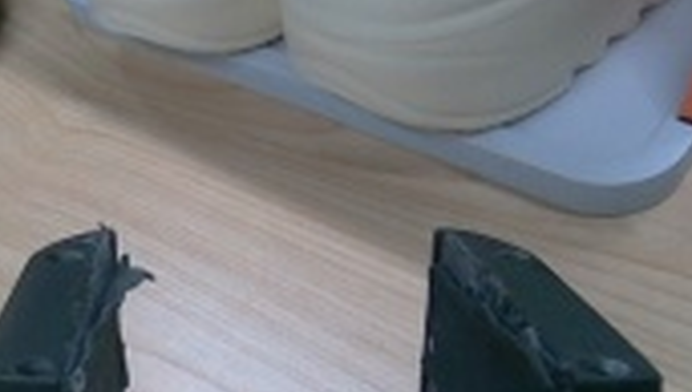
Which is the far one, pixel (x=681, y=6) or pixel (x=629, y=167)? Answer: pixel (x=681, y=6)
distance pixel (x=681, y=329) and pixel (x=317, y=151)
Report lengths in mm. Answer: 114
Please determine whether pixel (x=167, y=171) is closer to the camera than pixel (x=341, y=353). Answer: no
